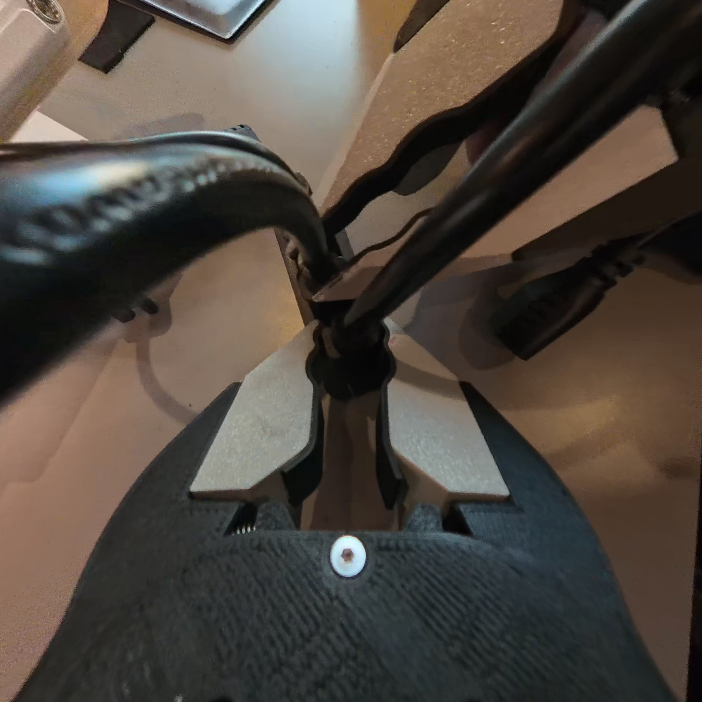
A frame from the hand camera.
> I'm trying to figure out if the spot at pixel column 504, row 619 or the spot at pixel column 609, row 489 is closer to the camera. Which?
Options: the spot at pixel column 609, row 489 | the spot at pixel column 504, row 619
the spot at pixel column 504, row 619
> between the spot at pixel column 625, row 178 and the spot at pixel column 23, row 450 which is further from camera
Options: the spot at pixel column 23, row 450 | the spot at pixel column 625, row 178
the spot at pixel column 23, row 450
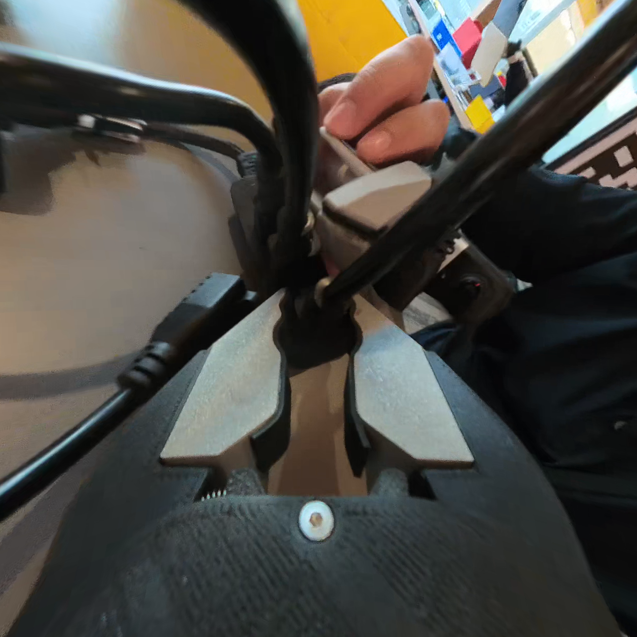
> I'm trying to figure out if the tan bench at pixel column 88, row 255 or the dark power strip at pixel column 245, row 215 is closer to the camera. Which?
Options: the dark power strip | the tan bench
the tan bench
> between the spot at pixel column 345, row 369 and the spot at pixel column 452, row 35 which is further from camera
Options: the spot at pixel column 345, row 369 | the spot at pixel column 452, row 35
the spot at pixel column 452, row 35
